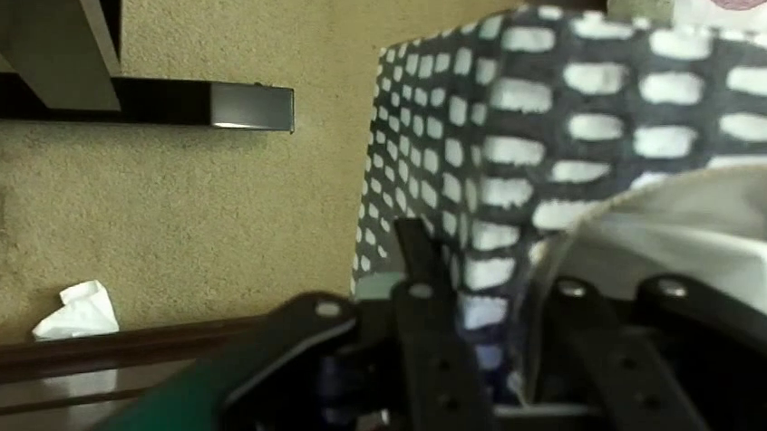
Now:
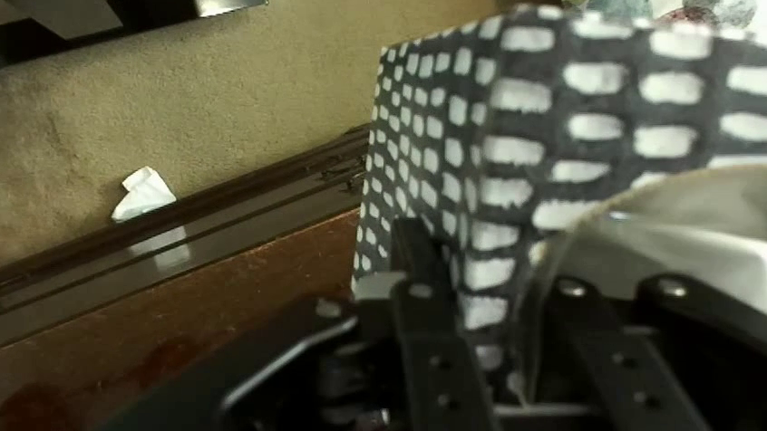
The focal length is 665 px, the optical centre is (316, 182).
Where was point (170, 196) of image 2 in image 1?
[113, 323]
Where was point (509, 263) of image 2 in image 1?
moved
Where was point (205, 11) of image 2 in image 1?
[219, 120]
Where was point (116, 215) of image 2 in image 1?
[38, 331]
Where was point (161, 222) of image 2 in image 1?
[91, 355]
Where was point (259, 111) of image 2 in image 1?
[248, 251]
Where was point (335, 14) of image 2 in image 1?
[363, 165]
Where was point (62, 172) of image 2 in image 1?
out of view
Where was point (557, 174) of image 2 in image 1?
moved
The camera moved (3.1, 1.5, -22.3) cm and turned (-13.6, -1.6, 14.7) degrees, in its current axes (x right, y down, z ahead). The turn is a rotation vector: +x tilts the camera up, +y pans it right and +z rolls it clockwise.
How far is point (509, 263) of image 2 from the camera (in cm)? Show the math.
In image 1: it moved, so can't triangulate
Depth by eye ≈ 12.2 cm
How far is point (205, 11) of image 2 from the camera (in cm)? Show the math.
In image 1: (219, 120)
Lens distortion: small
With the camera's turn undone = (219, 120) rotated by (13.6, 1.6, -14.7) degrees = (200, -17)
Shift in y = -17 - 11 = -28 px
Pixels from centre = -17 - 182 = -199 px
Depth = (focal length · move down - pixels from centre · move ahead) / shift = (665 · 1.5 - (-199) · (-22.3)) / (-28) = (997.5 - 4437.7) / (-28) = -3440.2 / (-28) = 122.9 cm
